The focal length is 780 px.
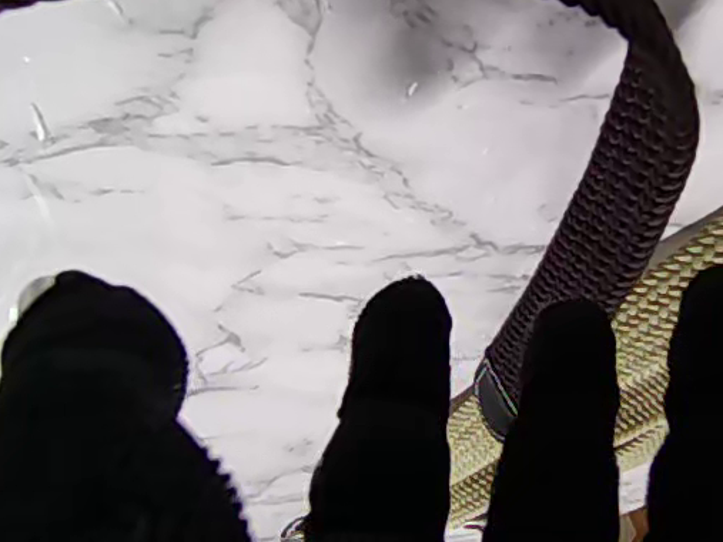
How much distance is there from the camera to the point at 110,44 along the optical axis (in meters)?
0.159

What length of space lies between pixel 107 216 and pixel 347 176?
0.188 feet

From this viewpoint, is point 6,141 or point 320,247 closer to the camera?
point 6,141

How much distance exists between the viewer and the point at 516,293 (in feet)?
0.864

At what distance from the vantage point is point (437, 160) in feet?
0.650

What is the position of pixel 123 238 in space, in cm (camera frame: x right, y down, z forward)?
(-5.8, -0.8, 21.4)

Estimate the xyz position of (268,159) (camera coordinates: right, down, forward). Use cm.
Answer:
(-2.0, -2.6, 19.2)

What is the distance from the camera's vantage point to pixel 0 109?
0.562 ft

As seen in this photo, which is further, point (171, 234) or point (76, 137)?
point (171, 234)

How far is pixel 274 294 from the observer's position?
24.6 cm

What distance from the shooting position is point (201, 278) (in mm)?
235

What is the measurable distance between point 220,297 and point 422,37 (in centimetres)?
11.2

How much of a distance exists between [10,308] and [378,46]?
13.2cm

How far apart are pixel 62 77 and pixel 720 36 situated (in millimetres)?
140

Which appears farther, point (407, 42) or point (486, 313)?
point (486, 313)

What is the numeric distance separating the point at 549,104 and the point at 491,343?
131mm

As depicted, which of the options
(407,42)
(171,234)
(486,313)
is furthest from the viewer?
(486,313)

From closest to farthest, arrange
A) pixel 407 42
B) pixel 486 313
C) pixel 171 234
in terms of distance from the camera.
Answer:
pixel 407 42, pixel 171 234, pixel 486 313

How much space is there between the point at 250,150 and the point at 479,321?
12.2 cm

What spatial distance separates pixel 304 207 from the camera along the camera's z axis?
21.0cm

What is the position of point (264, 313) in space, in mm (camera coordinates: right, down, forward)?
(-28, 13, 255)

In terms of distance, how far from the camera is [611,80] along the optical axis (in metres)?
0.178

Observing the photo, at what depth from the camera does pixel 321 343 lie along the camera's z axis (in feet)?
0.912
